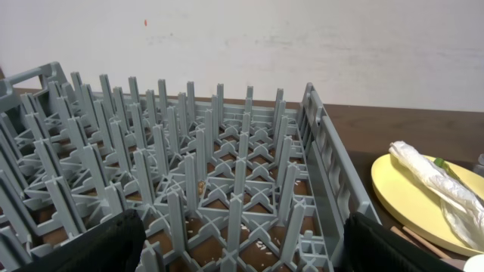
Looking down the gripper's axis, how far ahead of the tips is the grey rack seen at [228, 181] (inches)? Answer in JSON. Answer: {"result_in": 8.0}
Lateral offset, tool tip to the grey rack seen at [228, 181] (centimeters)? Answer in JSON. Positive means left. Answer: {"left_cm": 2.2}
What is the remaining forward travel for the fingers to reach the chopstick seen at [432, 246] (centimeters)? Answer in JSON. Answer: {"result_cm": 12.2}
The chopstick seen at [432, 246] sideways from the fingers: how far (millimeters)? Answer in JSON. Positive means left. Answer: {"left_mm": -214}
